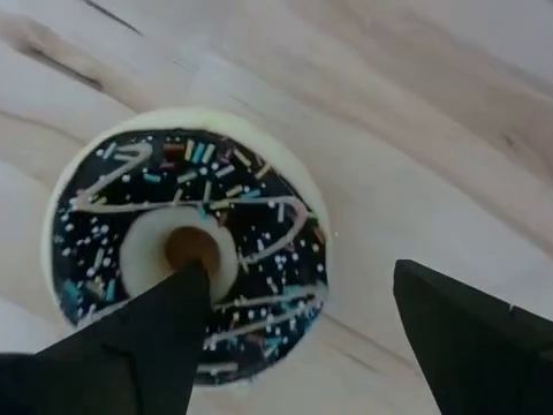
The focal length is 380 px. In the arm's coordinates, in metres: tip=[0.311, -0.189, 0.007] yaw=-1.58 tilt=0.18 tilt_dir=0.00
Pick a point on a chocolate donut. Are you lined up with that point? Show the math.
Chocolate donut: pixel (190, 235)
Spot straight below the gripper: (304, 274)
Offset right in the picture ≈ -0.031 m
Offset up in the picture ≈ 0.013 m
Picture right, in the arm's axes = (cos(yaw), sin(yaw)) = (cos(-1.58), sin(-1.58)) = (-0.009, -1.000)
Picture up, in the arm's axes = (-sin(yaw), cos(yaw)) = (1.000, -0.009)
Move = offset right × picture right + offset up × picture up = -0.031 × (-0.009, -1.000) + 0.013 × (1.000, -0.009) = (0.013, 0.031) m
Goal = tip + move = (0.311, -0.189) + (0.013, 0.031) = (0.324, -0.158) m
Length of the move = √(0.013² + 0.031²) = 0.034 m
Lined up (within 0.02 m)? 0.034 ≥ 0.02, so no
